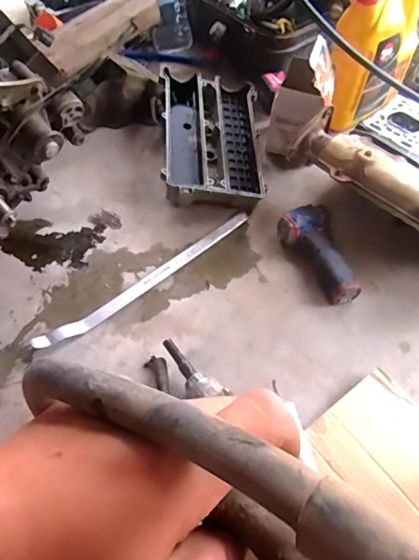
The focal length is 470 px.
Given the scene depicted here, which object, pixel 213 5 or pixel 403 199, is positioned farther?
pixel 213 5

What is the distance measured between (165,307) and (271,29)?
70.7 cm

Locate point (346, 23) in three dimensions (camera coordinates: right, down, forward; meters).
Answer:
(0.272, -0.508, 0.923)

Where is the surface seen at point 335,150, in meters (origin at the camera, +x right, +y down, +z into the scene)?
(0.230, -0.238, 0.854)

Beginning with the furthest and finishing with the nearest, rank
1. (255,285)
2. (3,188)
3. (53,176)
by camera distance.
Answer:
(53,176)
(255,285)
(3,188)

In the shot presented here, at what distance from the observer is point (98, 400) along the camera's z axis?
0.17 m

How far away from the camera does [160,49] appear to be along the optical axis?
1224 millimetres

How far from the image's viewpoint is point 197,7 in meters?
1.20

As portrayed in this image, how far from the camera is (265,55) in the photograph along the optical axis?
1.12 meters

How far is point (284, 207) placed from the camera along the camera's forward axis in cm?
100.8

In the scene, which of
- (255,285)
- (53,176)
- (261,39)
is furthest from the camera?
(261,39)

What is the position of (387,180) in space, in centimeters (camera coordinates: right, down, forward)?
(31.1, -17.4, 81.3)

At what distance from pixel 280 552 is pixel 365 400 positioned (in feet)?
1.97

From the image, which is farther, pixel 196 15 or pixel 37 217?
pixel 196 15

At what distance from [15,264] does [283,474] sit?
82.3cm

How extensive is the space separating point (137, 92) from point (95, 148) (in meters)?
0.15

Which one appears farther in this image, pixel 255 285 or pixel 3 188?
pixel 255 285

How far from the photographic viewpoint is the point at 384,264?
0.88 meters

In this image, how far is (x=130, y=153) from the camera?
3.363ft

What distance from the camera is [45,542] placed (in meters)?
0.14

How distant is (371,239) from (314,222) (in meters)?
0.12

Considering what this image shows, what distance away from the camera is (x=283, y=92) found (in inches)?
38.58

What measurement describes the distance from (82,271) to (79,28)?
54.5 cm
